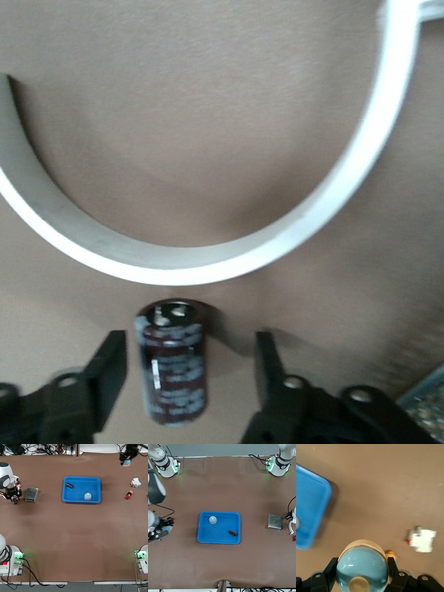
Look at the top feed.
Tell me the up/down offset of the white curved bracket seen at (163, 263) relative to the end effector's line of sight in the wrist image. Report lengths in cm. Roughly is fine. -> up: 5 centimeters
What's the distance between the gripper's fingertips and the dark capacitor seen at (175, 365), in cm? Roughly is fine. -> 2 centimeters
